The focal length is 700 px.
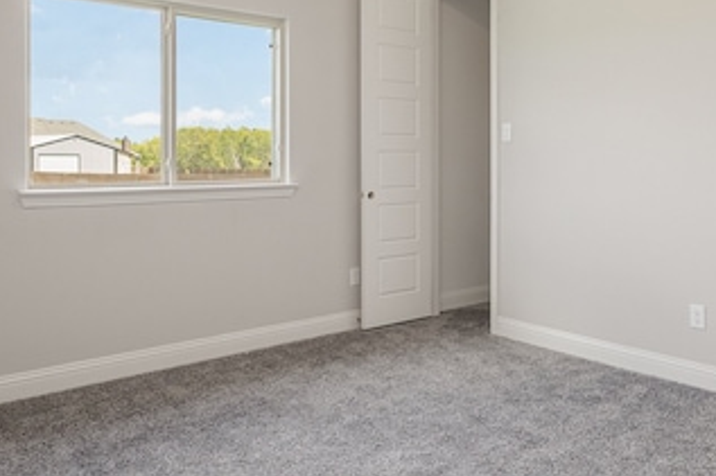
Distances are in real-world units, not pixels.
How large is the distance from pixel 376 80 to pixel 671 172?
6.24 ft

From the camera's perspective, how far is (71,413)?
3.23m

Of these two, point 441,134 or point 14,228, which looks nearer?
point 14,228

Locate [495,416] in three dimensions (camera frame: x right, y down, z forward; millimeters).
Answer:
(603, 760, 3064)

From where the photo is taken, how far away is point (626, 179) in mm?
3559

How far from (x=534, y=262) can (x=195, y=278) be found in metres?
1.94

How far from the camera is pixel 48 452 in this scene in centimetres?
283

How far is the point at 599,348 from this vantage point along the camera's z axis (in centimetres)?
377

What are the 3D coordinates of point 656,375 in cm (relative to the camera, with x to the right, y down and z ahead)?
(151, 69, 351)

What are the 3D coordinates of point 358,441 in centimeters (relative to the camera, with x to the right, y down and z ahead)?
(1, 79, 286)

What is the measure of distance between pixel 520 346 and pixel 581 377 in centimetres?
63

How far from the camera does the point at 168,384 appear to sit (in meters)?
3.59

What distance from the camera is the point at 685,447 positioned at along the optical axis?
2.68 meters

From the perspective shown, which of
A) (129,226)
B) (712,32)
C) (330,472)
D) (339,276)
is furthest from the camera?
(339,276)

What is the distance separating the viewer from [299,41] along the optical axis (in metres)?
4.16

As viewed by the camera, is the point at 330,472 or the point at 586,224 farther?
the point at 586,224

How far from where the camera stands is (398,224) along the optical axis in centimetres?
461

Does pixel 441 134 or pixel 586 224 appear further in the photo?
pixel 441 134

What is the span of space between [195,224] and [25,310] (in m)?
0.91

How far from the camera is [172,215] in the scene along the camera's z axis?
3.82 metres

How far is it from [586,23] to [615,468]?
7.61 ft

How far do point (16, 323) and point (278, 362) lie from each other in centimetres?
129

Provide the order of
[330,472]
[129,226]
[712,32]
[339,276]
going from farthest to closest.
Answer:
[339,276], [129,226], [712,32], [330,472]
